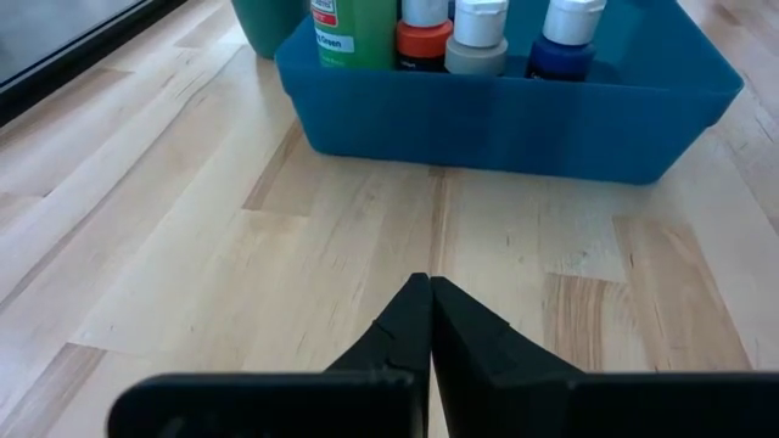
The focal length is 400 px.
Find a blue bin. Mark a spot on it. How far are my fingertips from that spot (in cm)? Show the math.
Where the fingertips would meet: at (429, 291), depth: about 11.0 cm
Blue bin: at (604, 129), depth: about 21.6 cm
Forward = object depth - fingertip depth = 21.6 - 11.0 = 10.6 cm
Right of the fingertips: about 10.7 cm
Down from the fingertips: about -7.0 cm
Total distance = sqrt(forward^2 + right^2 + down^2) = sqrt(10.6^2 + 10.7^2 + (-7.0)^2) = 16.6 cm
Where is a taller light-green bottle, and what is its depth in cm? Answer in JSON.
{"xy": [356, 23], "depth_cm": 21.0}
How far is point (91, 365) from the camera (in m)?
0.179
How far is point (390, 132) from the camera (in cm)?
24.6
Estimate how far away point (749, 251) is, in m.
0.212
